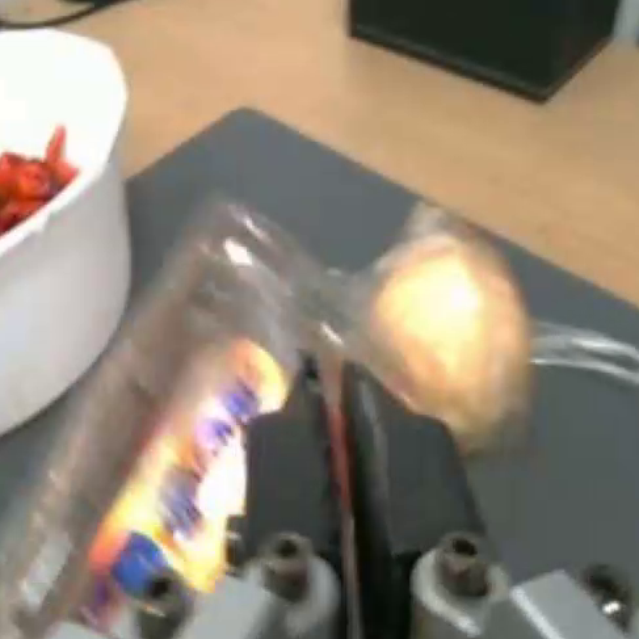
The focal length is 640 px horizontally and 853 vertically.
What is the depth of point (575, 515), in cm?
27.8
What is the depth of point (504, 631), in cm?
7.9
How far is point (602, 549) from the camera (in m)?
0.268
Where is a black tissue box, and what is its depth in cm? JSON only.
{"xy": [508, 8], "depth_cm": 47.1}
